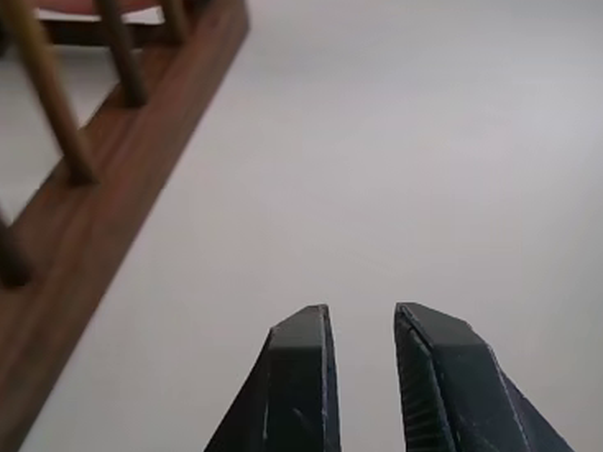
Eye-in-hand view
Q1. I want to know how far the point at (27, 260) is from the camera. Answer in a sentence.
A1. The z-distance from the camera to the point at (27, 260) is 0.155 m.

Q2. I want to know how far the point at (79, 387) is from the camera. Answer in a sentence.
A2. The z-distance from the camera to the point at (79, 387) is 0.154 m.

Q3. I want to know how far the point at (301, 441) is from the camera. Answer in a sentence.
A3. The z-distance from the camera to the point at (301, 441) is 0.066 m.

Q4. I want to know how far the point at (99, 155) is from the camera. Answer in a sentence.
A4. The z-distance from the camera to the point at (99, 155) is 0.190 m.

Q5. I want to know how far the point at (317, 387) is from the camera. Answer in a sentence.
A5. The z-distance from the camera to the point at (317, 387) is 0.072 m.

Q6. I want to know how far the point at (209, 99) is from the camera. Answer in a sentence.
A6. The z-distance from the camera to the point at (209, 99) is 0.234 m.

